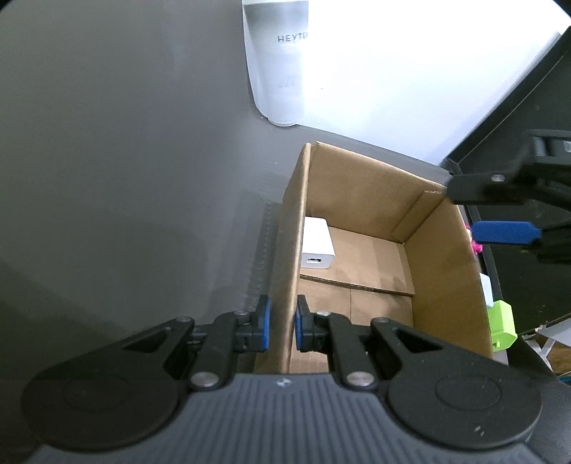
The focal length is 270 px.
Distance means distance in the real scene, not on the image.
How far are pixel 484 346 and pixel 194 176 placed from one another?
0.825 feet

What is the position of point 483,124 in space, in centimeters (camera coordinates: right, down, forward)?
(35.8, -20.5, 36.0)

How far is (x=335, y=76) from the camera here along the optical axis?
1.134 ft

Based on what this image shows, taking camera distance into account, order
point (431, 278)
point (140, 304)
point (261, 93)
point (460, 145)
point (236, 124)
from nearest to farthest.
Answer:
1. point (140, 304)
2. point (431, 278)
3. point (236, 124)
4. point (261, 93)
5. point (460, 145)

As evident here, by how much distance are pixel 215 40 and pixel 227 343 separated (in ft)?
0.735

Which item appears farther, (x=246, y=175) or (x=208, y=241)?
(x=246, y=175)

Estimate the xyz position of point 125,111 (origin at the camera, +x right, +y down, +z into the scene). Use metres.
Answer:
(-0.070, -0.052, 0.087)

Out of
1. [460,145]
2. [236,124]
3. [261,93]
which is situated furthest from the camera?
[460,145]

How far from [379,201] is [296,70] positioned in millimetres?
202

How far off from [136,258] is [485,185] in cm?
18.4

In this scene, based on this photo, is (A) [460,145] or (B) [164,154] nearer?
(B) [164,154]

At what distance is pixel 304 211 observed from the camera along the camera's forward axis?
162mm

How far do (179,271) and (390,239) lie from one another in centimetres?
22.5

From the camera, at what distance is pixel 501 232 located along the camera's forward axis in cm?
14.8

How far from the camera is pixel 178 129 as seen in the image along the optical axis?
0.142 m

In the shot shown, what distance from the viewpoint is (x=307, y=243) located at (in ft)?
0.764

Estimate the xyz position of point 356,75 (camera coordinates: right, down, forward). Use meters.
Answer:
(0.101, -0.243, 0.341)

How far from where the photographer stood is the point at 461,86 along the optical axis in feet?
1.047

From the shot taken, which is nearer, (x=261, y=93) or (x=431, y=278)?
(x=431, y=278)

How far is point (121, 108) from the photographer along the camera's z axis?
84 mm

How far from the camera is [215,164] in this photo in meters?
0.217

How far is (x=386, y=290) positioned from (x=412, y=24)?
0.360 metres

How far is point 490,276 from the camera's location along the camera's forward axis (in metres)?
0.324
